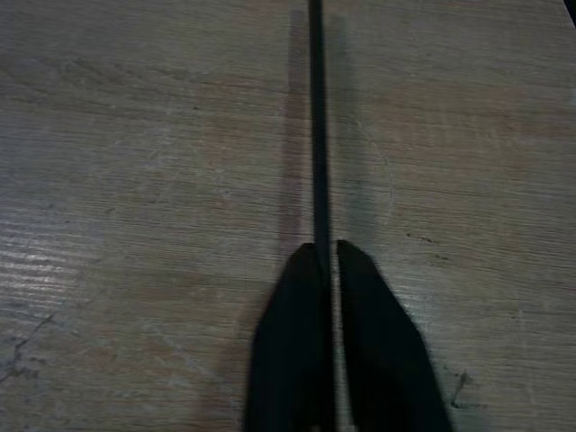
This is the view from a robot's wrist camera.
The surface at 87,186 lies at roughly 0.131 m from the camera.
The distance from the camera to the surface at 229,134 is 0.146 m.
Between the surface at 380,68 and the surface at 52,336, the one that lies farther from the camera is the surface at 380,68.
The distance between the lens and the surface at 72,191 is 0.130 m.
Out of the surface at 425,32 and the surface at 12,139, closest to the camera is the surface at 12,139.
